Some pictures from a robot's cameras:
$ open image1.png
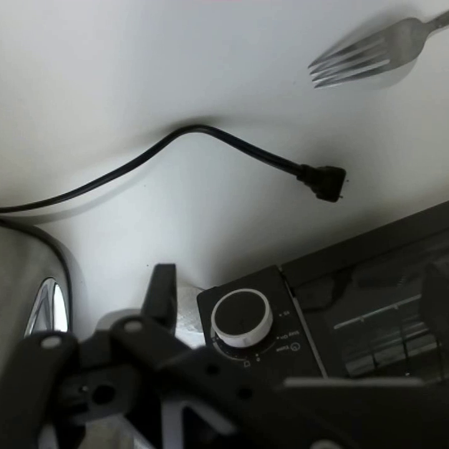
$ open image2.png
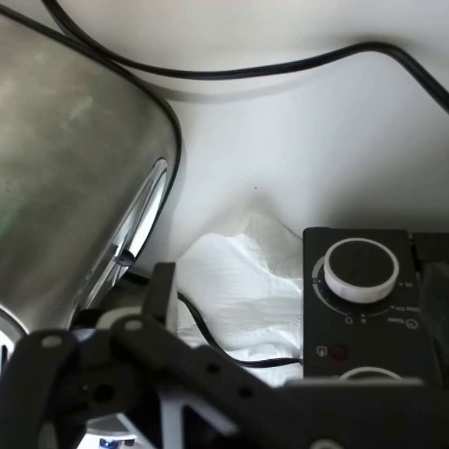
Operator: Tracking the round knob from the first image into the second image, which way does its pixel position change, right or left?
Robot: right
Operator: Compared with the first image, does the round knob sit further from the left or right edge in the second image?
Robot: left
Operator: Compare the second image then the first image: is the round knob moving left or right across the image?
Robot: left
